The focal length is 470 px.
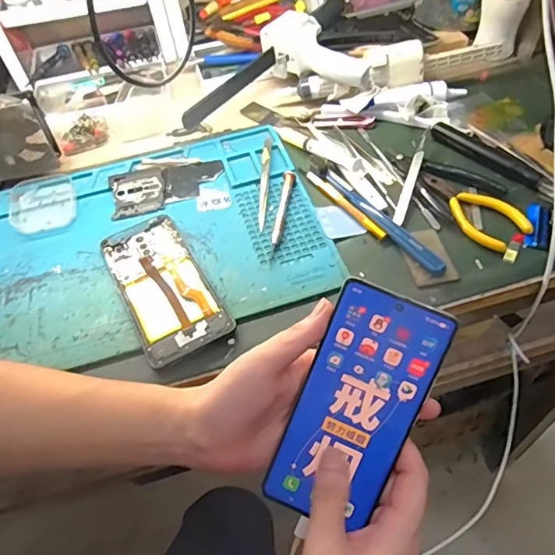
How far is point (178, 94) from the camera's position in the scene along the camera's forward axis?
0.619m

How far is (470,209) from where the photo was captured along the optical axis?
1.460ft

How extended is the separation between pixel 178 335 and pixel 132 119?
0.351 metres

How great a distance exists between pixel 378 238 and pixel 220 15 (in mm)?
455

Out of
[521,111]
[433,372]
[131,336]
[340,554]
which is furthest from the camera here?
[521,111]

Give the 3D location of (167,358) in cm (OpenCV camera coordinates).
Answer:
(-8.4, 6.2, 36.1)

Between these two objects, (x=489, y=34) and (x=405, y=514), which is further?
(x=489, y=34)

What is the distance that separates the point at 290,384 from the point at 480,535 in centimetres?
88.4

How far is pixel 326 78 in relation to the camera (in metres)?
0.560

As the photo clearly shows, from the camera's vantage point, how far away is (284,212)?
0.459m

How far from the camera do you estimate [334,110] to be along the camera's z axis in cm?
55.0

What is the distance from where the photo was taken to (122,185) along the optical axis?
1.636ft

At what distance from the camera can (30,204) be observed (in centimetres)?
49.4

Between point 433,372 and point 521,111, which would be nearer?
point 433,372

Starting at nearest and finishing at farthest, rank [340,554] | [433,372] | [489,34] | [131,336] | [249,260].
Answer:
[340,554]
[433,372]
[131,336]
[249,260]
[489,34]

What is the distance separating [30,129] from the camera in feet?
1.648

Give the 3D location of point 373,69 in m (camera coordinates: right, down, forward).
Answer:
(0.111, -0.239, 0.543)

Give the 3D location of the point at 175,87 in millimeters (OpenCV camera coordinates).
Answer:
(-133, -249, 620)

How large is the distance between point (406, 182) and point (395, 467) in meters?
0.272

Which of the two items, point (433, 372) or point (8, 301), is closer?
point (433, 372)

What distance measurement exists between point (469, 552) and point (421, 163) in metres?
0.843

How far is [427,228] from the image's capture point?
17.13 inches

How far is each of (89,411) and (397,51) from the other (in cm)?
48.4
